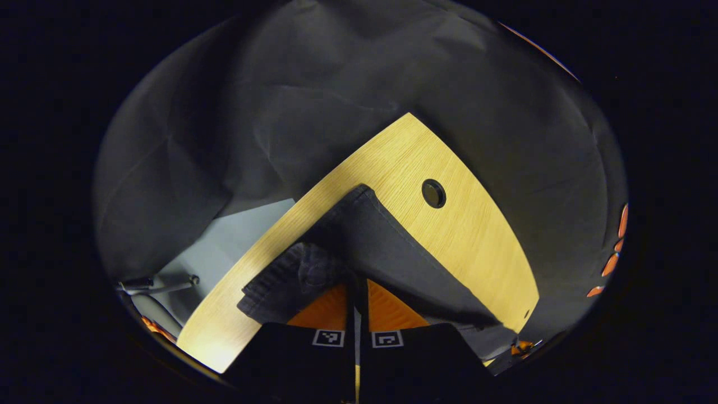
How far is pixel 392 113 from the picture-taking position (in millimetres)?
399

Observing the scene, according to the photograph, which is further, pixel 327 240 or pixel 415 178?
pixel 415 178

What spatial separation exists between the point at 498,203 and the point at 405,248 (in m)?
0.322

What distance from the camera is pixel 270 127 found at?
441 millimetres

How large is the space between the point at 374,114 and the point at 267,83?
0.298 m

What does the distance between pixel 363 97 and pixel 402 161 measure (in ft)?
0.761

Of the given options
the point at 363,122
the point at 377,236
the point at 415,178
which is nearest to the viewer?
the point at 377,236

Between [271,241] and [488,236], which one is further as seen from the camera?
[488,236]

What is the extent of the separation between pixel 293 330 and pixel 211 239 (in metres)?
1.076

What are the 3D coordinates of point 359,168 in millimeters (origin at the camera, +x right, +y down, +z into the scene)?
(1, -64, 272)

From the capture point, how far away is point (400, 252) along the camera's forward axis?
246 mm

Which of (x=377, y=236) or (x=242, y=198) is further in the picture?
(x=242, y=198)

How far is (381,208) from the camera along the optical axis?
25.6 centimetres

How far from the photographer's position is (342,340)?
0.060m

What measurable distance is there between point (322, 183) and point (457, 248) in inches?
10.58

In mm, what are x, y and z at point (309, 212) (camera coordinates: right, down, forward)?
(-64, 12, 225)

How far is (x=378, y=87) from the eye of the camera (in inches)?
13.00

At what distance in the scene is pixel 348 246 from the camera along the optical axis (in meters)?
0.222

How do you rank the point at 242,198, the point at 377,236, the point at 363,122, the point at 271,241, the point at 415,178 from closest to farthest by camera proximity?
the point at 271,241 → the point at 377,236 → the point at 415,178 → the point at 363,122 → the point at 242,198

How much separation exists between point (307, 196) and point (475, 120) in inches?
13.10

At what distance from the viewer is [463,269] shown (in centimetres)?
27.9

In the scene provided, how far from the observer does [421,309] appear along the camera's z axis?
22.5cm

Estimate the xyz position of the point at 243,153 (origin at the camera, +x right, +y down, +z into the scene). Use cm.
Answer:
(-41.0, -20.8, 51.8)
